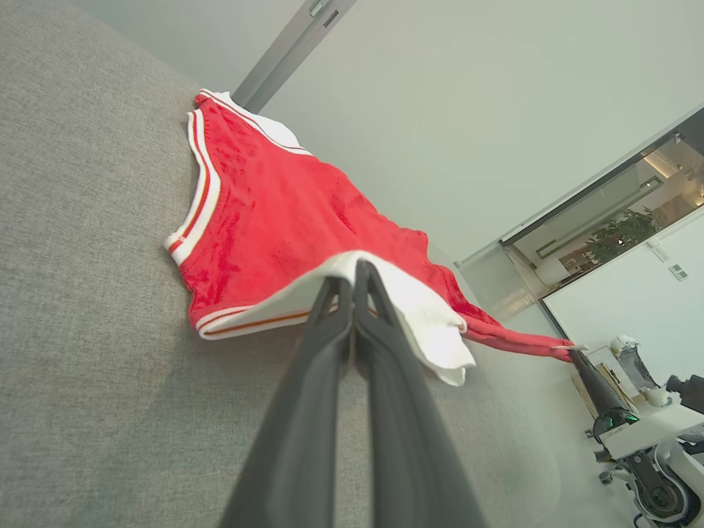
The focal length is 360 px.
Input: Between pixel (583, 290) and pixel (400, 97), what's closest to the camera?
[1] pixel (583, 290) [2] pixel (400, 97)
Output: [2] pixel (400, 97)
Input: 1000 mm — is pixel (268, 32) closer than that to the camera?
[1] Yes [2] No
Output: [1] Yes
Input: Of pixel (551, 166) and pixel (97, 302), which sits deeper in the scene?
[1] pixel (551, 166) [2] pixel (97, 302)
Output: [1] pixel (551, 166)
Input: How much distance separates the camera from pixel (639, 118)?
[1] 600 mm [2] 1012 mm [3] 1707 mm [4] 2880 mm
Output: [2] 1012 mm
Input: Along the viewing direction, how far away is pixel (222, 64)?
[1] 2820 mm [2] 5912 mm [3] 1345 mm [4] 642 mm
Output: [4] 642 mm
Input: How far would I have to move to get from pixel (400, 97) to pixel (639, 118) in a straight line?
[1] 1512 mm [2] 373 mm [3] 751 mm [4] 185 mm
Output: [3] 751 mm
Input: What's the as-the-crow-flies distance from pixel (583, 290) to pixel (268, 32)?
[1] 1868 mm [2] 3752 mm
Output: [2] 3752 mm
